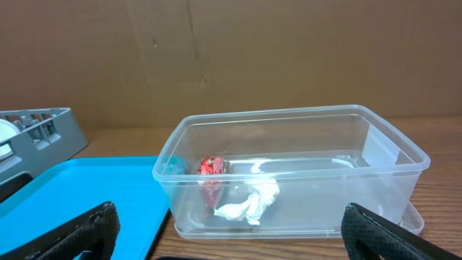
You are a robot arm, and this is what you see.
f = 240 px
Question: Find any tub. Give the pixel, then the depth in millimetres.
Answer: (x=289, y=144), 442mm

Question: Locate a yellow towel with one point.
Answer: I can't answer that: there isn't a yellow towel in the photo.

